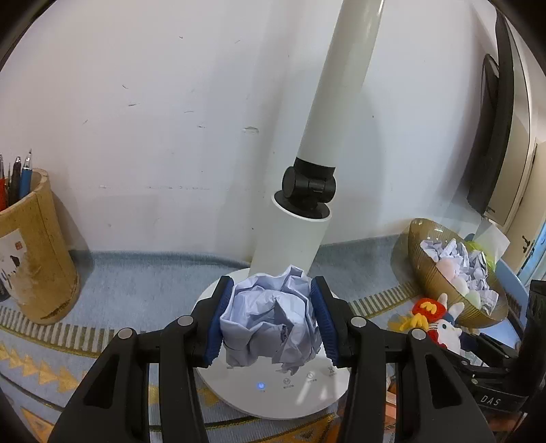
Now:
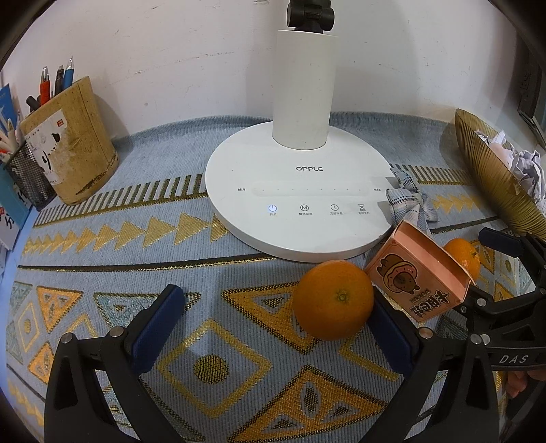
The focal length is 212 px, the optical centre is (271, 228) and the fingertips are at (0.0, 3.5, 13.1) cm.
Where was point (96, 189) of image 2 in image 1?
[61, 317]
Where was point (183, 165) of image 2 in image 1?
[156, 315]
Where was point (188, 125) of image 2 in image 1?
[153, 257]
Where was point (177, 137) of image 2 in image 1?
[142, 267]
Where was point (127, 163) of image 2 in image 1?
[90, 290]
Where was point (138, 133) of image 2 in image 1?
[99, 252]
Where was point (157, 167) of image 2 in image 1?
[127, 309]
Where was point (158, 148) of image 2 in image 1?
[122, 279]
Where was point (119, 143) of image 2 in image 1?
[78, 256]
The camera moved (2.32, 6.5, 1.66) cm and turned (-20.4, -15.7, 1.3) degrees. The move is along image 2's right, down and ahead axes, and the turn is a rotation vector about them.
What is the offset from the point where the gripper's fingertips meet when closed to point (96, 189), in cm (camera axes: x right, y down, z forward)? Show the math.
In image 1: (61, 317)
Lens distortion: too large to triangulate
Estimated depth: about 14.2 cm
Right of the camera: about -16.1 cm
Down from the camera: about -3.5 cm
Offset = (right, down, depth) - fingertips = (-16.1, -3.5, 14.2) - (0.0, 3.5, 13.1) = (-16.1, -7.0, 1.1) cm
Would closing now pinch that exact spot? no
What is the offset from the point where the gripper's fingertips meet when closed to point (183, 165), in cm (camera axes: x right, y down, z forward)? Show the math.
In image 1: (156, 315)
Lens distortion: too large to triangulate
Estimated depth: about 15.3 cm
Right of the camera: about -7.0 cm
Down from the camera: about -5.0 cm
Offset = (right, down, depth) - fingertips = (-7.0, -5.0, 15.3) - (0.0, 3.5, 13.1) = (-7.0, -8.5, 2.2) cm
Would closing now pinch that exact spot? no
